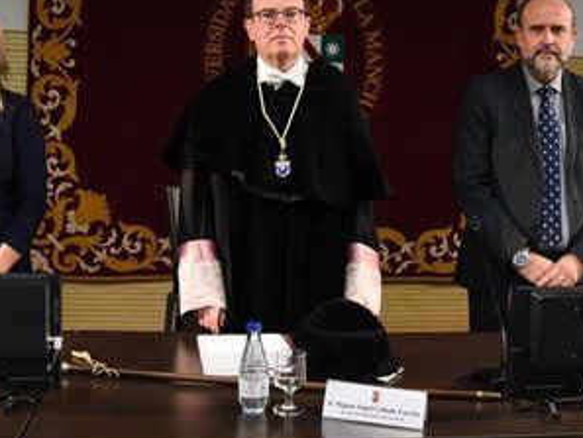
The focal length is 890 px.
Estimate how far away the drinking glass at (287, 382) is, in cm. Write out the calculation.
Opposite edges: (289, 347), (289, 417)
True span ≈ 12.7 cm
Span in the image = 417 - 347 = 70 px
Depth = focal length · true span / span in the image = 890 · 12.7 / 70 = 161.5 cm
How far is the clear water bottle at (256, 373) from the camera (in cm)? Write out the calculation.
Opposite edges: (254, 320), (253, 415)
True span ≈ 16.6 cm
Span in the image = √((254 - 253)² + (415 - 320)²) = 95 px
Depth = focal length · true span / span in the image = 890 · 16.6 / 95 = 155.5 cm
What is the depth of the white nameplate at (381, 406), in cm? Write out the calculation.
Opposite edges: (323, 400), (427, 412)
True span ≈ 18.1 cm
Span in the image = √((427 - 323)² + (412 - 400)²) = 105 px
Depth = focal length · true span / span in the image = 890 · 18.1 / 105 = 153.4 cm
